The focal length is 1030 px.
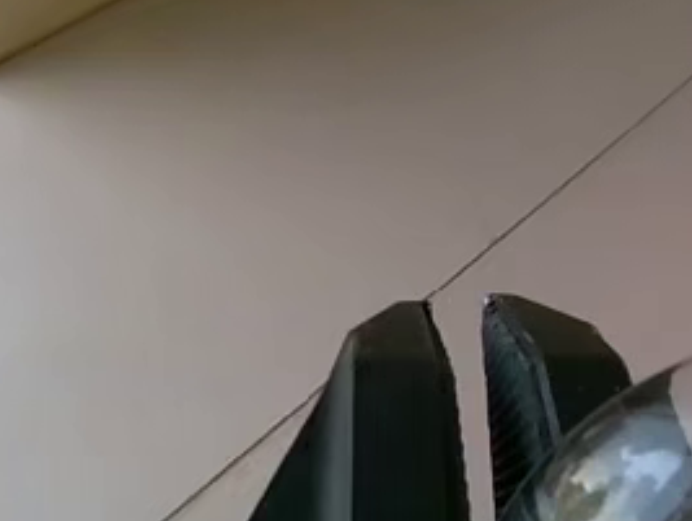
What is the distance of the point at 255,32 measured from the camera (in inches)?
10.66

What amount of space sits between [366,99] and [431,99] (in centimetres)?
1.6

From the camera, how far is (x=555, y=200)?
213mm

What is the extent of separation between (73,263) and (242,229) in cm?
3.9

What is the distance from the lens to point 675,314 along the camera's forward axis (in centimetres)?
18.9

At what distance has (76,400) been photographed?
20.3 cm

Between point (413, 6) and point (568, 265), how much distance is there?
96mm

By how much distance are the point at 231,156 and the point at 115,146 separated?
0.104 feet

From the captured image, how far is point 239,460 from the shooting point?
187 mm

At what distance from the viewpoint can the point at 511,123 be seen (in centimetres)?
23.1

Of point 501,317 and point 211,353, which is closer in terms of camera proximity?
point 501,317

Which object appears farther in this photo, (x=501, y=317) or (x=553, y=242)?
(x=553, y=242)

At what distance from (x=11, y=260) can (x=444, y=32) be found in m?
0.12

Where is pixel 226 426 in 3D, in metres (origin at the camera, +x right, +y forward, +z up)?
(-0.022, 0.193, -0.031)

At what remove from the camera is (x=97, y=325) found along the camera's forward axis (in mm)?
215

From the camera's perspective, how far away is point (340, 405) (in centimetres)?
7.5

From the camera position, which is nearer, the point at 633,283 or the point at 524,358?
the point at 524,358

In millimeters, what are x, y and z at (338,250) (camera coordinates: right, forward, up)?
(-2, 216, 2)

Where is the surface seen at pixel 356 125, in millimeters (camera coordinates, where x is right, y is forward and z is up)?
(2, 241, 32)

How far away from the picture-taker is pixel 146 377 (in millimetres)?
203
